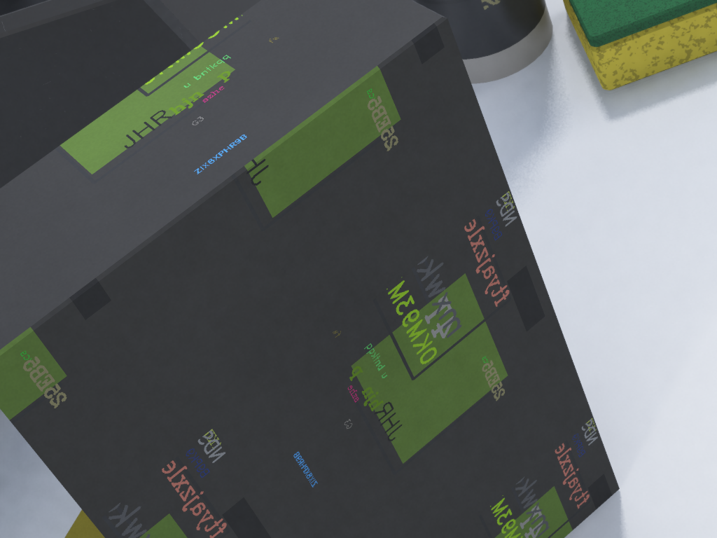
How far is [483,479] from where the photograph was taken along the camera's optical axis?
1.500 ft

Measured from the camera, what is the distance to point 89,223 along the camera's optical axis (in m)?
0.35

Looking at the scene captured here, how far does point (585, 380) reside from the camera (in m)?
0.54

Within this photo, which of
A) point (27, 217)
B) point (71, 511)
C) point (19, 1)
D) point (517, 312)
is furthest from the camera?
point (19, 1)

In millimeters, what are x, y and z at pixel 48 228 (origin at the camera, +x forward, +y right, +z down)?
(360, -76, -10)

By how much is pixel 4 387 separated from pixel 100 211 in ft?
0.16

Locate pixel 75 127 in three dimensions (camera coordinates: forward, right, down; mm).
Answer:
(552, -107, -54)

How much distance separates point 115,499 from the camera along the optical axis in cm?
37.3

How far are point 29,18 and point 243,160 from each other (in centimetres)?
15.8

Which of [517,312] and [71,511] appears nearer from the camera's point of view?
[517,312]

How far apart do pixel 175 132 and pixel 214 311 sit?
4.7 cm

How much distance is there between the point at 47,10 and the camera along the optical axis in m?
0.47

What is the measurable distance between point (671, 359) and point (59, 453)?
0.26 metres

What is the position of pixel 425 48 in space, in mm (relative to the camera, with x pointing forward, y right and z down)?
(365, 17, -55)

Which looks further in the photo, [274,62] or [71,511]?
[71,511]

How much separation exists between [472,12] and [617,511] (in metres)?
0.26

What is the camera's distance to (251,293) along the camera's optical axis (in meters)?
0.37

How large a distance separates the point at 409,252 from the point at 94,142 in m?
0.09

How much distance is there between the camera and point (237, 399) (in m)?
0.38

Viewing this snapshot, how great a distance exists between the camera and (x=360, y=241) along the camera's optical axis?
1.253 ft

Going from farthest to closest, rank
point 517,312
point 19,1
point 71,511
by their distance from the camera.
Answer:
point 19,1 > point 71,511 > point 517,312

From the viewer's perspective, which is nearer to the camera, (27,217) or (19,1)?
(27,217)

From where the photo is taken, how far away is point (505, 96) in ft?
2.20
